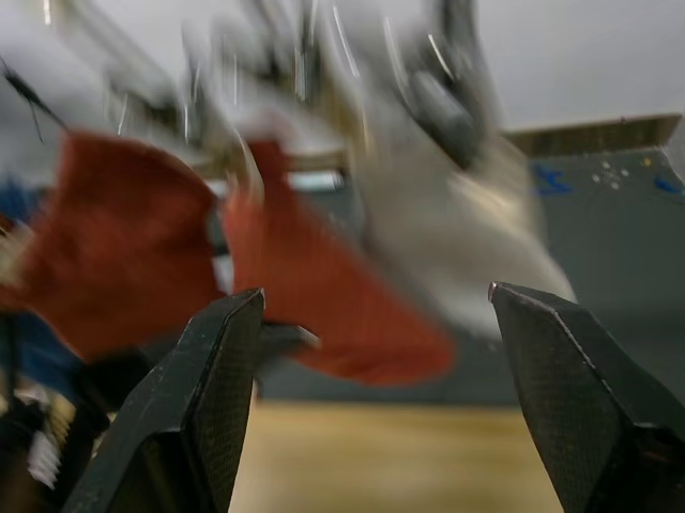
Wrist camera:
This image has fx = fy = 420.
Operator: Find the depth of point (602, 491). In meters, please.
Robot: The camera is 0.061 m from point (602, 491).
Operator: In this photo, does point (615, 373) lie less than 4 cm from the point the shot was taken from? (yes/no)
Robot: No.
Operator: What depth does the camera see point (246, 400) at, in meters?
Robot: Close to 0.087 m.
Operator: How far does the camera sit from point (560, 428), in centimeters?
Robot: Depth: 7.1 cm.
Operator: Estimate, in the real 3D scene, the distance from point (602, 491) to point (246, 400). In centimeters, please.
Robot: ~6.4 cm
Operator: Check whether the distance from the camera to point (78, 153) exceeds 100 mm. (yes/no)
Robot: Yes.
